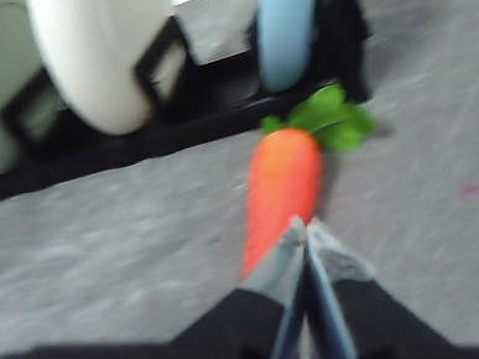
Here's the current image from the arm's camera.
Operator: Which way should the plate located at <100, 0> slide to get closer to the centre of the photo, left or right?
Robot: Right.
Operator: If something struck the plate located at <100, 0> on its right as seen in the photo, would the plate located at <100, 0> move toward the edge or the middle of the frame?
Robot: The edge.
